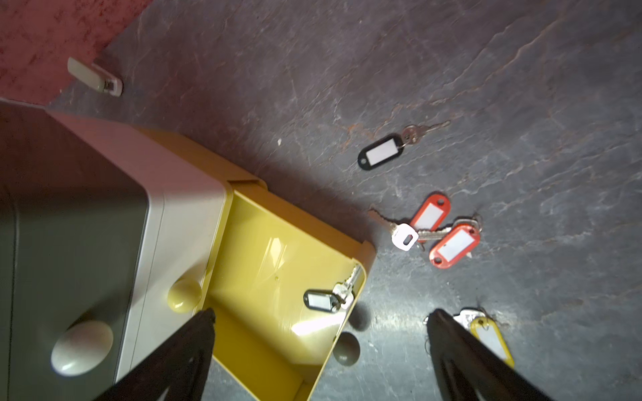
<question>distance from camera to the tag at (462, 238)? Answer in centimetres. Just the number.</question>
<answer>20.6</answer>
<question>What would a ruler say the tag at (462, 238) is, lengthwise? Answer in centimetres. Just the number.</question>
<answer>4.9</answer>
